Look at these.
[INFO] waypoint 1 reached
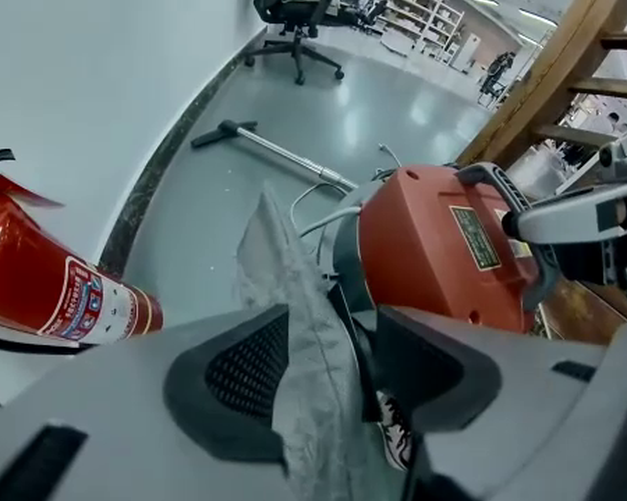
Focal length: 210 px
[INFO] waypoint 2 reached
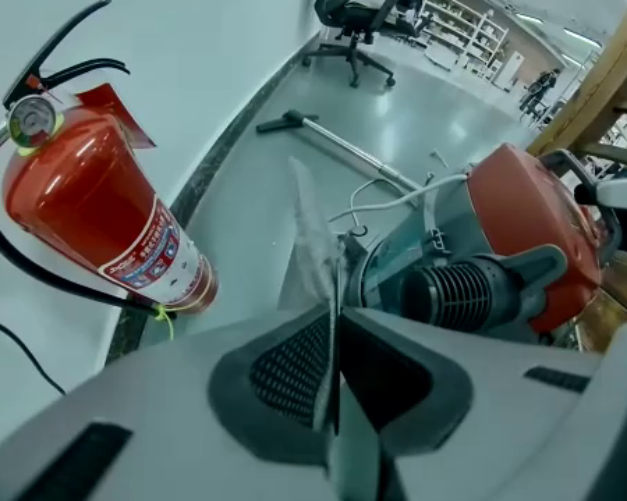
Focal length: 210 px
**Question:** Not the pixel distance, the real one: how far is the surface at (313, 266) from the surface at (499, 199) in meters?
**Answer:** 0.181

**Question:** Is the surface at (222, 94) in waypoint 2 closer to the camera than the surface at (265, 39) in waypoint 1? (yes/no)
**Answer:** yes

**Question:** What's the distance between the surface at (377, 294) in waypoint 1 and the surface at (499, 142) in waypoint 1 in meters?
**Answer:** 0.921

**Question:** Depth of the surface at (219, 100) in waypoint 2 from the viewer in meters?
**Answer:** 0.459

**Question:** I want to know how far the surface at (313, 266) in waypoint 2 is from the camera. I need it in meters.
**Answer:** 0.128

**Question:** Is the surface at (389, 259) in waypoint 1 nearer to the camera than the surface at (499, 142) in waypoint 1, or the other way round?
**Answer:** surface at (389, 259) in waypoint 1

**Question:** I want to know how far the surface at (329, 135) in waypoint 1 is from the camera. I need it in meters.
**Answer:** 0.838

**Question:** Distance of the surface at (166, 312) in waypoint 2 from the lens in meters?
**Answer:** 0.419

